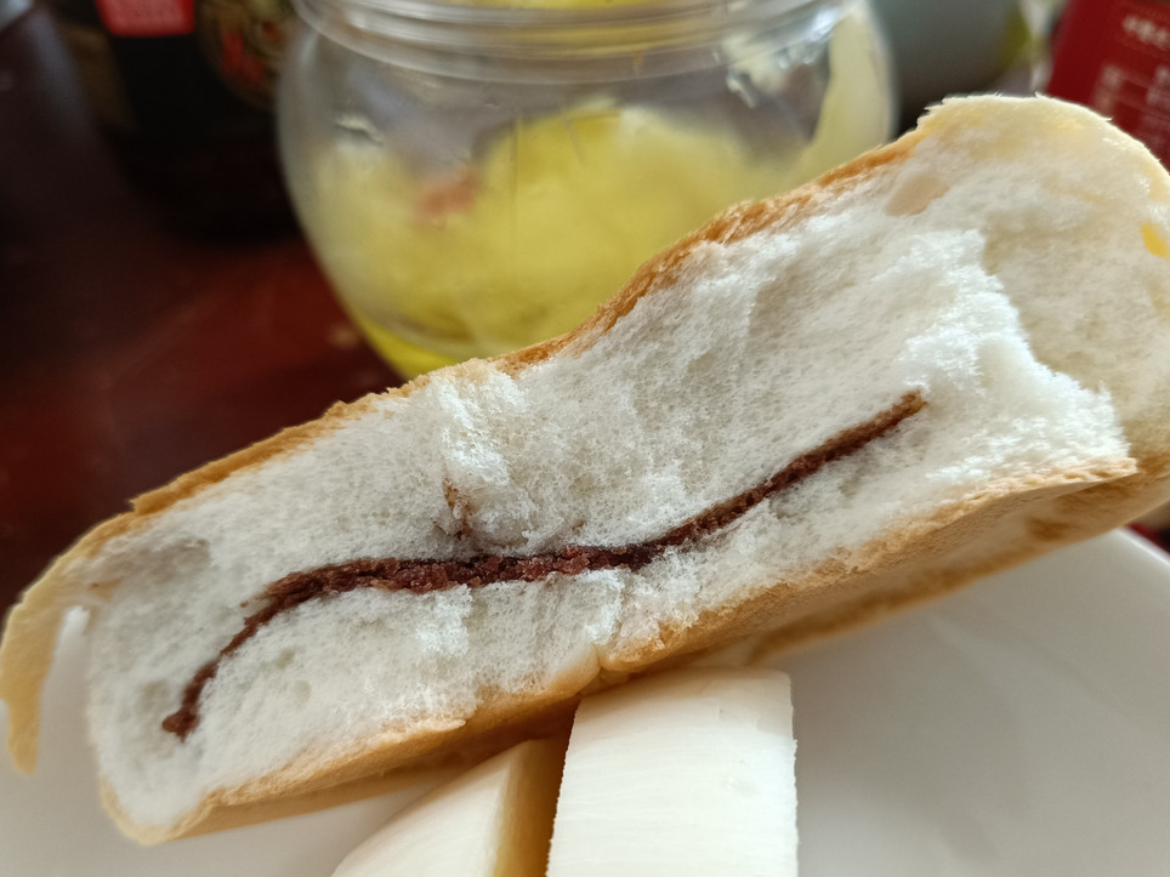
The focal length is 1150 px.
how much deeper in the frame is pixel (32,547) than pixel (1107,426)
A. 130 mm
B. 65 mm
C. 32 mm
B. 65 mm
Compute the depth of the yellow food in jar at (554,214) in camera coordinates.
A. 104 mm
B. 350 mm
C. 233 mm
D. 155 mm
D. 155 mm
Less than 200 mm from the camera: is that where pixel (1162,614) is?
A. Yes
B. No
A. Yes
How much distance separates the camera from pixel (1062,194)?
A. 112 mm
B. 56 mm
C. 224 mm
A. 112 mm
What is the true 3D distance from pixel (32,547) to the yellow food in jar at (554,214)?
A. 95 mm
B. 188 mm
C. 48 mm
A. 95 mm
